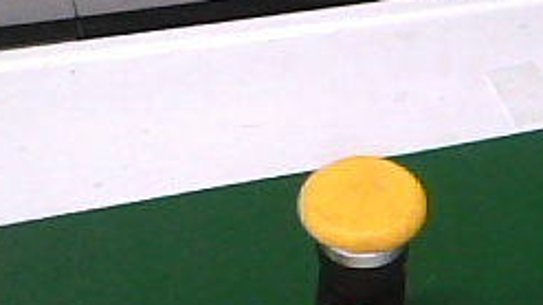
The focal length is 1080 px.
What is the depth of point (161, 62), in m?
0.584
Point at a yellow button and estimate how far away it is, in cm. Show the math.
Pixel: (363, 205)
Opposite edges: (300, 204), (425, 204)
Apparent size = 425 - 300 = 125 px
Physical size ≈ 3.7 cm
Depth = focal length · physical size / apparent size = 1080 · 3.7 / 125 = 32.0 cm
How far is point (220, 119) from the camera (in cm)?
55.5
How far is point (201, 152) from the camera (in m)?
0.537
